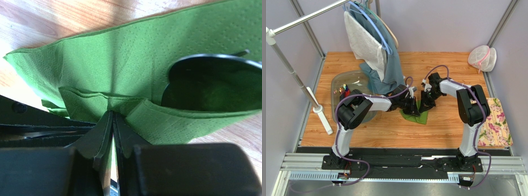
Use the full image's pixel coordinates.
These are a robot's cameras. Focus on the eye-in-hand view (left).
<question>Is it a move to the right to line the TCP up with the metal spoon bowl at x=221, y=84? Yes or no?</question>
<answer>Yes.</answer>
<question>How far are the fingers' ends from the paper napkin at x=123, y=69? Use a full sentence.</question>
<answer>The Euclidean distance from the gripper fingertips to the paper napkin at x=123, y=69 is 5.3 centimeters.</answer>
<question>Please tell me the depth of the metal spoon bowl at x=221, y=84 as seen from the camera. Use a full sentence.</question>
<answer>Along the camera's viewing axis, the metal spoon bowl at x=221, y=84 is 8.0 centimeters out.</answer>
